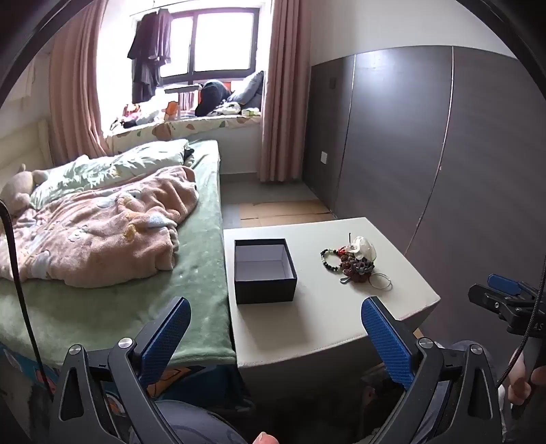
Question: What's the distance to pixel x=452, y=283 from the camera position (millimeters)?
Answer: 579 mm

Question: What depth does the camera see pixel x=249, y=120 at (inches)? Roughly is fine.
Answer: 64 in

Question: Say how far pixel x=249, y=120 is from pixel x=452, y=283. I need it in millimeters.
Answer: 1839 mm

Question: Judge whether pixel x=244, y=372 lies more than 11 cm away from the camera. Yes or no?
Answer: yes

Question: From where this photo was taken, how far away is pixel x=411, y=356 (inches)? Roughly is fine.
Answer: 2 in

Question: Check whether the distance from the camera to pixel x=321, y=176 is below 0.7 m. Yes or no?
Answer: no

